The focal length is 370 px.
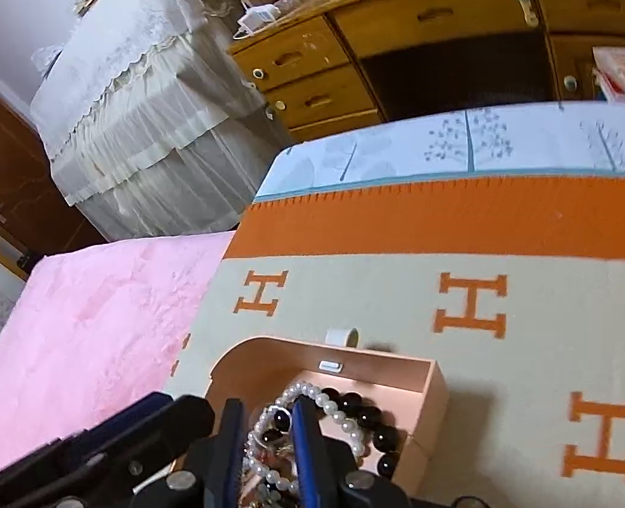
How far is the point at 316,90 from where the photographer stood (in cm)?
99.3

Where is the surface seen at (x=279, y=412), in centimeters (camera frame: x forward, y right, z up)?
(20.8, -1.9, -9.6)

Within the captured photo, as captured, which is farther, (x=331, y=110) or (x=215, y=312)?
(x=331, y=110)

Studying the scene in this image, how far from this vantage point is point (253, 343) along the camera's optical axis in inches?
8.42

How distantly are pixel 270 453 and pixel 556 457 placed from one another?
161 mm

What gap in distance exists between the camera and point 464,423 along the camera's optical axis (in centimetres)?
16.7

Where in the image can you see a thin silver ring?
(290, 419)

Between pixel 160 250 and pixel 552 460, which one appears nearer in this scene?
pixel 552 460

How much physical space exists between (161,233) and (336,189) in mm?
1537

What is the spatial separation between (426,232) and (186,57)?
1.054m

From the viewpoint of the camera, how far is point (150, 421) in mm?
111

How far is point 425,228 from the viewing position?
267mm

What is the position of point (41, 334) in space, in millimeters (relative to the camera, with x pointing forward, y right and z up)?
(921, -862, -229)

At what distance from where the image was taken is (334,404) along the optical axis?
191mm

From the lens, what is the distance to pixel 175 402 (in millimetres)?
120

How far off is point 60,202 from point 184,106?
92.03 inches

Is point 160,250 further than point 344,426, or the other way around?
point 160,250

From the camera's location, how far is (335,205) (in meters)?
0.333
